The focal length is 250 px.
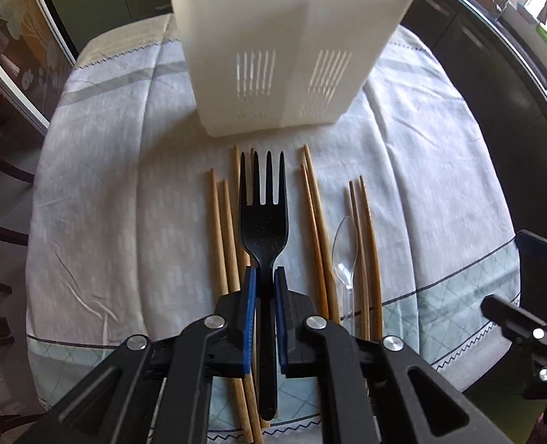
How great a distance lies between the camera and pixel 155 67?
22.6 centimetres

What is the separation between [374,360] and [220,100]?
0.18 meters

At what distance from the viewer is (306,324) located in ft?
0.24

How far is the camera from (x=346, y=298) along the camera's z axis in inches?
7.47

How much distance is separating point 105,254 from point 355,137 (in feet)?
0.84

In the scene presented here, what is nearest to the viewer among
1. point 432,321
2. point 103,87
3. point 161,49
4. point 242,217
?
point 242,217

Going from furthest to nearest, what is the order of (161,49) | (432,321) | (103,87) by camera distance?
(161,49)
(103,87)
(432,321)

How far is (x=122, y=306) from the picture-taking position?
16.7cm

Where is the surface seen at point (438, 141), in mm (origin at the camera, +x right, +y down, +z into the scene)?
(204, -96, 245)

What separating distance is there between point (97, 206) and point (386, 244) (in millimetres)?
262

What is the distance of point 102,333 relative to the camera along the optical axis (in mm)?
158

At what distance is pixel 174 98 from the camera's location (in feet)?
0.71

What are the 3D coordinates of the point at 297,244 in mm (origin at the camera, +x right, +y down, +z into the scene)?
(19, 18, 196)

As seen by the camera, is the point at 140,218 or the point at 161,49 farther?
the point at 161,49

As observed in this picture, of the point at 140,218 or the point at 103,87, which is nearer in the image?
the point at 140,218

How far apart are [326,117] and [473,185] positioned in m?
0.21

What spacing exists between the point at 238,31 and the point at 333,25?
0.06m

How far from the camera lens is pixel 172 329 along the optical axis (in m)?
0.17

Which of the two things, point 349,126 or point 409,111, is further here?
point 409,111

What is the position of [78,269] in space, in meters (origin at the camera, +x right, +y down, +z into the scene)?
(-0.172, 0.044, 0.168)

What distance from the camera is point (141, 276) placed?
0.17m

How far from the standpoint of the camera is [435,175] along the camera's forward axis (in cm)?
23.1

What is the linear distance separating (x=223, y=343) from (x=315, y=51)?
0.532 feet
